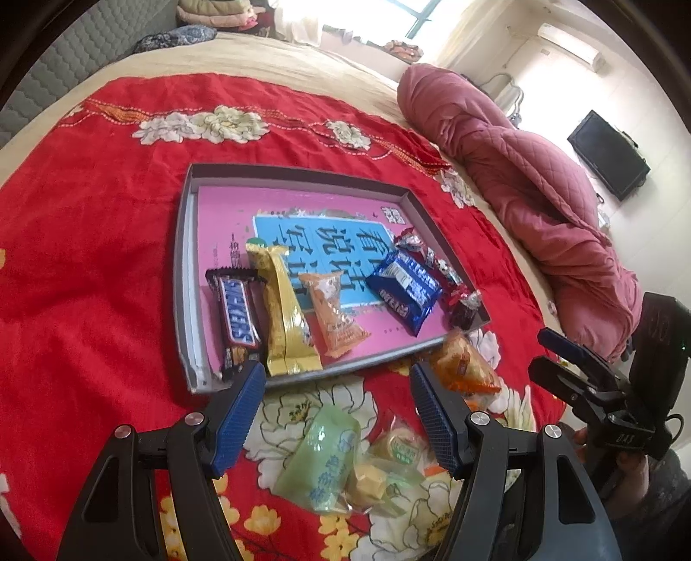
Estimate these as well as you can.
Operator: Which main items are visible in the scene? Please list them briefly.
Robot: Gripper, shallow box, wrapped snacks, red floral cover, pink quilted bedding, wall-mounted screen, air conditioner, window
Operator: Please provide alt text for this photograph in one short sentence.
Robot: A robotic gripper is positioned over a bed with a red floral cover, facing a shallow box of wrapped snacks.
Operator: Determine whether the blue packet at <404, 291> is narrower than 10 centimetres. Answer yes or no.
Robot: yes
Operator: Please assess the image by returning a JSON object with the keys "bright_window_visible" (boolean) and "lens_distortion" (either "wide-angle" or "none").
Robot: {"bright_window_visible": true, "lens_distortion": "wide-angle"}
